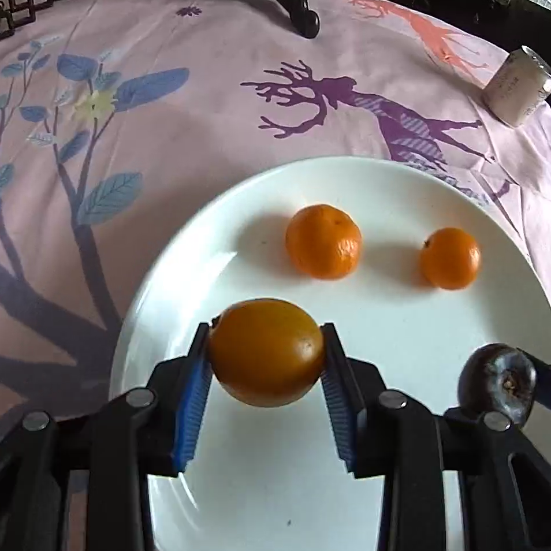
(1) From what you can see, is the smooth orange fruit at 265,353 too wide to fit between fingers opened to 0.02 m? Write 1 for yes and 0 for no.
Solution: 1
(2) With respect to the picture, does the smooth orange fruit at 265,353 head down or up to reach the round white ceramic plate at 265,527?
Solution: down
